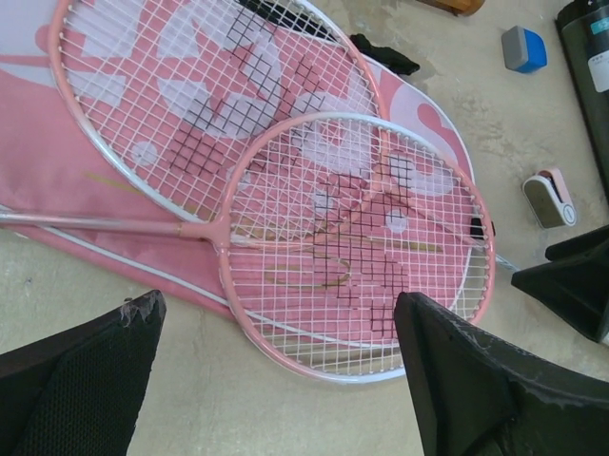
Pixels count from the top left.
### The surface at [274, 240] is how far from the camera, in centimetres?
The scene depth at the surface at [274, 240] is 28.9 cm.

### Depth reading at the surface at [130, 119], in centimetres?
The range from the camera to the surface at [130, 119] is 26.3 cm.

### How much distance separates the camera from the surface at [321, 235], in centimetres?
The depth of the surface at [321, 235] is 30.2 cm.

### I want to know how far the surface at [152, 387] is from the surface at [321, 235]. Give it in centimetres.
In the real scene, the surface at [152, 387] and the surface at [321, 235] are separated by 14.9 cm, point to point.

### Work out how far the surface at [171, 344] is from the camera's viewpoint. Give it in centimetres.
From the lens, the surface at [171, 344] is about 25.8 cm away.

